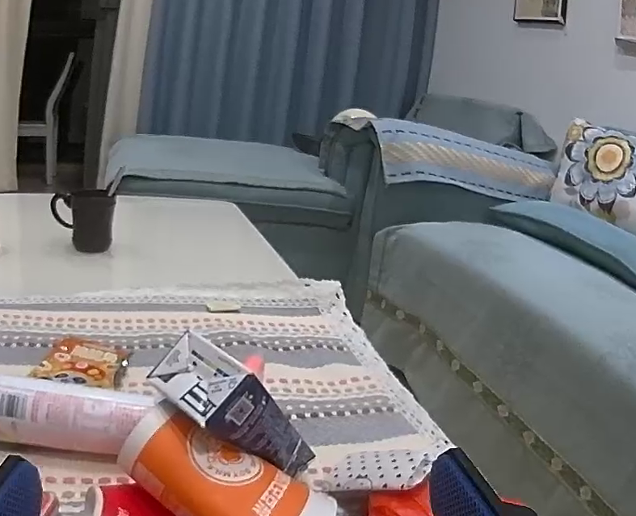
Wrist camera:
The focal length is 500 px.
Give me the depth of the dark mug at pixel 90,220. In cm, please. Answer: The depth is 71.6 cm.
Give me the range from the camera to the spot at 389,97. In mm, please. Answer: Around 2577 mm.
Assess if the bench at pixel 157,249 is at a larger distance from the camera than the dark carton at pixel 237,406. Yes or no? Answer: yes
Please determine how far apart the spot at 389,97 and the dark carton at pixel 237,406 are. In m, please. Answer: Close to 2.558 m.
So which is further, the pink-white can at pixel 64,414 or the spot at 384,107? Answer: The more distant is the spot at 384,107.
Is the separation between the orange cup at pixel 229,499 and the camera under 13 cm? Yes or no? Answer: no
